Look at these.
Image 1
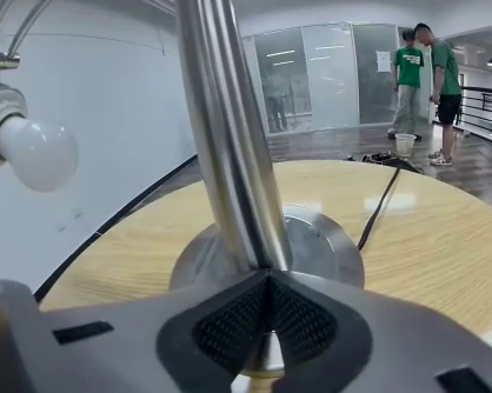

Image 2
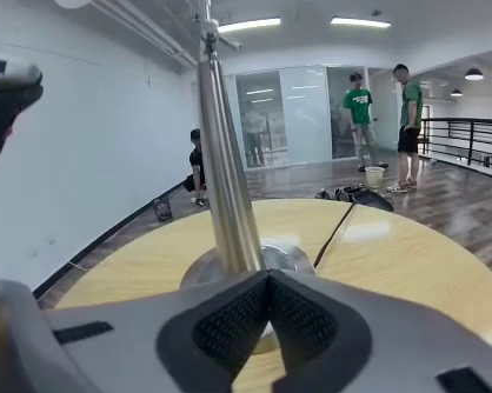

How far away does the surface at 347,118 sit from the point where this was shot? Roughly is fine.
roughly 12 feet

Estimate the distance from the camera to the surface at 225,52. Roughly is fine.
roughly 12 feet

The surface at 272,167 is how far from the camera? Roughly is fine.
roughly 15 feet

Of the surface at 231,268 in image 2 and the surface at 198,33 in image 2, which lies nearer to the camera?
the surface at 231,268 in image 2

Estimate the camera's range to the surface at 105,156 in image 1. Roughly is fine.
roughly 6 feet

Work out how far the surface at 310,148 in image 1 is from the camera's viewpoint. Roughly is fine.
roughly 9 feet

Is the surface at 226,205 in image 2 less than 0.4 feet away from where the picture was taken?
nope

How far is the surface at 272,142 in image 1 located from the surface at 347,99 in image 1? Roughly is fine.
roughly 7 feet

